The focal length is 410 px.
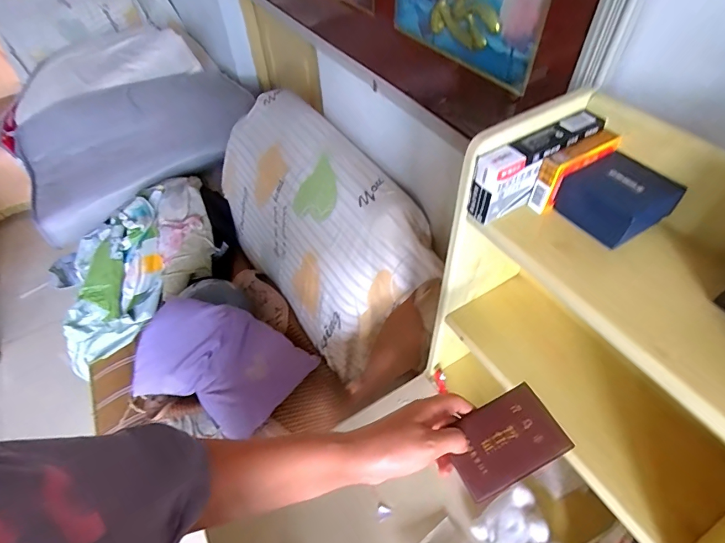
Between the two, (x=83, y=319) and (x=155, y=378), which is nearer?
(x=155, y=378)

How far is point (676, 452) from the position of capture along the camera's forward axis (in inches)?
18.47

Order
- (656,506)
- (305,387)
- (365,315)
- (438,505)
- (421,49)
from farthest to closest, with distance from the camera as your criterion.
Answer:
(421,49) > (305,387) > (365,315) > (438,505) > (656,506)

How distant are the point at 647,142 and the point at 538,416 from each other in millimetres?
288

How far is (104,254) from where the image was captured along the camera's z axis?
137.9 cm

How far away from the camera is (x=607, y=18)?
0.436 metres

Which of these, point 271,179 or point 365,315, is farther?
point 271,179

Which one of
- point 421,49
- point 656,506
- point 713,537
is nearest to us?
point 713,537

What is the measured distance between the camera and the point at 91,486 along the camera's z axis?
0.988 ft

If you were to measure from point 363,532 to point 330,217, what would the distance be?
663 millimetres

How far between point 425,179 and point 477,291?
0.386m

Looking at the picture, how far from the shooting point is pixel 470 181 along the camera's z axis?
41.4cm

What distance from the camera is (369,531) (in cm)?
62.7

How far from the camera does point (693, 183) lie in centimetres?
38.0

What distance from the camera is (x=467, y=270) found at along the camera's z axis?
547 millimetres

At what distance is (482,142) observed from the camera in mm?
395

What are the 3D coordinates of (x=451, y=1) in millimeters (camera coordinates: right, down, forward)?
(132, -404, 612)

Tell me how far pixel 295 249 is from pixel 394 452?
83.1 cm

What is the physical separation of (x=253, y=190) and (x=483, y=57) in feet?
3.086

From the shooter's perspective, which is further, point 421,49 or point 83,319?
point 421,49

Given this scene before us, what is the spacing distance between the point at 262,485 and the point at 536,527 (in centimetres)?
39.1

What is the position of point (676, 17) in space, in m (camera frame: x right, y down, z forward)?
(0.301, -0.245, 0.400)

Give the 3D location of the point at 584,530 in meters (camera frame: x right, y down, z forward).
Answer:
(0.326, 0.381, 0.608)
